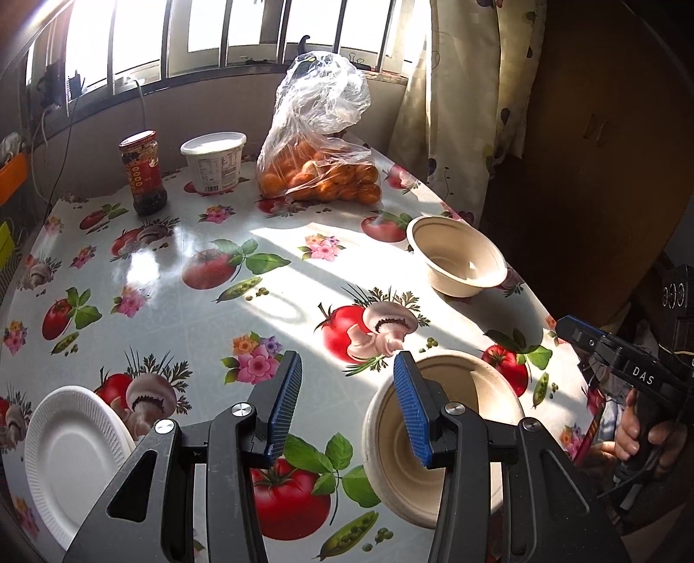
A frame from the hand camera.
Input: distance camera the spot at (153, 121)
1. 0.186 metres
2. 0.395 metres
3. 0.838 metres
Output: 2.
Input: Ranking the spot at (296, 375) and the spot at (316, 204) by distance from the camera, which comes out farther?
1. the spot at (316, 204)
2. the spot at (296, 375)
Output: 1.
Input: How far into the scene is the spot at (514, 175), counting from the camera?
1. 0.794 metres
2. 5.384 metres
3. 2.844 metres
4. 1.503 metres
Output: 1.
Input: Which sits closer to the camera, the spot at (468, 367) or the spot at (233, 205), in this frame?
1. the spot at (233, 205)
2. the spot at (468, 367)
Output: 2.
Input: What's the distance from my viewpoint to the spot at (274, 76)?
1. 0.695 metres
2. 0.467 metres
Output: 2.
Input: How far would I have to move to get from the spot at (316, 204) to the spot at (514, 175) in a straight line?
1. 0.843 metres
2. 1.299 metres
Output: 1.
